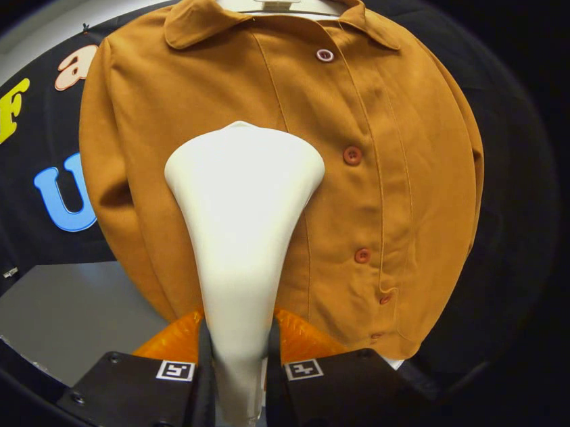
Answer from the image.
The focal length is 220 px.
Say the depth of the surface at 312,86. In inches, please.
The surface at 312,86 sits about 5.7 in away.
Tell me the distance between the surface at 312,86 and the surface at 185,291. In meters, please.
Approximately 0.224 m.
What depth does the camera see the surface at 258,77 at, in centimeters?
14.0 cm or so.
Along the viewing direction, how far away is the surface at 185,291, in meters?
0.171 m or so.
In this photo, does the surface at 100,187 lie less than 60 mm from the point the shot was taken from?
No
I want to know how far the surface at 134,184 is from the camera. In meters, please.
Looks like 0.144 m.
